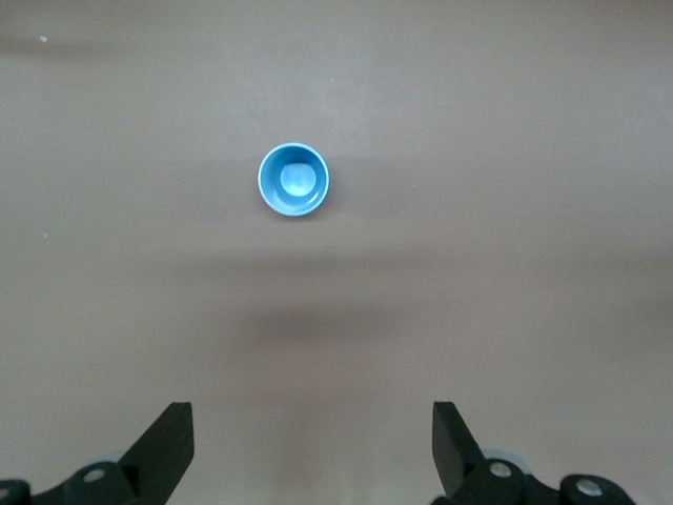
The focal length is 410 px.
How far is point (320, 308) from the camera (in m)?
0.59
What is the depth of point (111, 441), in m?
0.60
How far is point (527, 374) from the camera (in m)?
0.63
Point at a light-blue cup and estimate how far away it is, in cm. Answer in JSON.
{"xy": [292, 179], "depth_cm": 52.3}
